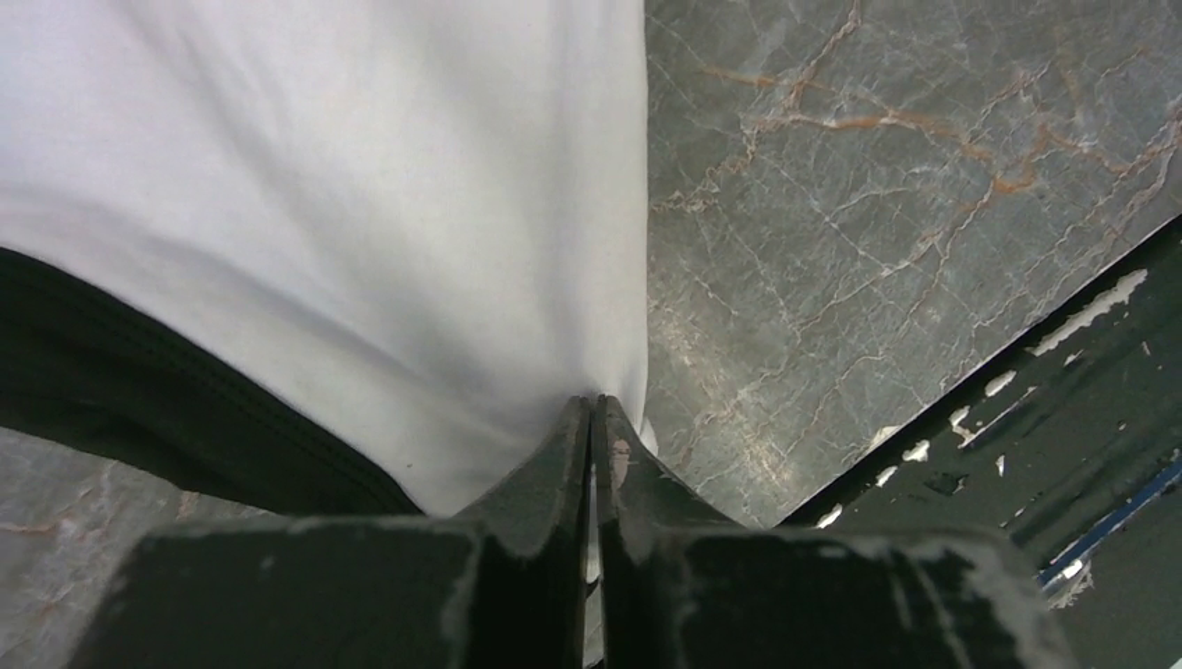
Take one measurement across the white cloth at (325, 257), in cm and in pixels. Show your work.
True span ≈ 14.0 cm
Opposite edges: (35, 257), (644, 257)
Span in the image = 644 − 35 = 609 px
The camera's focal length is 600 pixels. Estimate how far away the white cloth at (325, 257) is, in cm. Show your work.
Depth = focal length × true span / span in the image = 600 × 14.0 / 609 = 13.8 cm
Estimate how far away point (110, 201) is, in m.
0.134
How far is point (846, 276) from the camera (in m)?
0.171
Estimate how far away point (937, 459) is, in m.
0.179
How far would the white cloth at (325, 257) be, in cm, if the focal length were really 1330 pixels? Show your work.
Depth = focal length × true span / span in the image = 1330 × 14.0 / 609 = 30.6 cm
